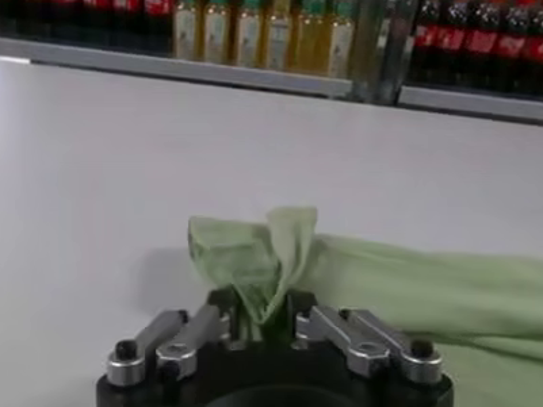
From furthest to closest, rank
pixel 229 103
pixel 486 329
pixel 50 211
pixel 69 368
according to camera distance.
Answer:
pixel 229 103 > pixel 50 211 > pixel 486 329 > pixel 69 368

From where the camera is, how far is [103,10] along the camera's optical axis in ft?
3.203

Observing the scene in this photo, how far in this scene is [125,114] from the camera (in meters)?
0.457

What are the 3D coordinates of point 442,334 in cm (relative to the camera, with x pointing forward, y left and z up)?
(26.6, -9.7, -7.5)

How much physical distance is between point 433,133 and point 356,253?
32.3 centimetres

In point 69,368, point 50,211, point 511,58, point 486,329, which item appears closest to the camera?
point 69,368

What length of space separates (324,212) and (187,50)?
0.815m

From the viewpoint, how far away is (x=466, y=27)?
1.063 meters

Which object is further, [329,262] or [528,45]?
[528,45]

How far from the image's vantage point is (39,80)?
0.511 metres

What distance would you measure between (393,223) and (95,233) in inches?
8.45

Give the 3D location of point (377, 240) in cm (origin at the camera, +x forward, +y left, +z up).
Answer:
(32.3, -7.3, -2.5)

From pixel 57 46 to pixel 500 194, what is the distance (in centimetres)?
96.7

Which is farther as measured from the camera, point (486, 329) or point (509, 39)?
point (509, 39)

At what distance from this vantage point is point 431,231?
0.345 meters

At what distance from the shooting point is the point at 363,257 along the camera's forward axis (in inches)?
11.24

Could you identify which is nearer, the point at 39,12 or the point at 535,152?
the point at 535,152

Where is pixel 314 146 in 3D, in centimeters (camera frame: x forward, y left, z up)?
(46.1, -4.3, 5.8)

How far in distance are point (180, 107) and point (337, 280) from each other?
0.315 metres

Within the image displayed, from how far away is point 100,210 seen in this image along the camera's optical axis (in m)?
0.296

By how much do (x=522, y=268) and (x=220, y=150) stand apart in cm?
25.4

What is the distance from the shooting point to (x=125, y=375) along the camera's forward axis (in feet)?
0.483

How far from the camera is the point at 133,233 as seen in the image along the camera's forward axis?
0.279m
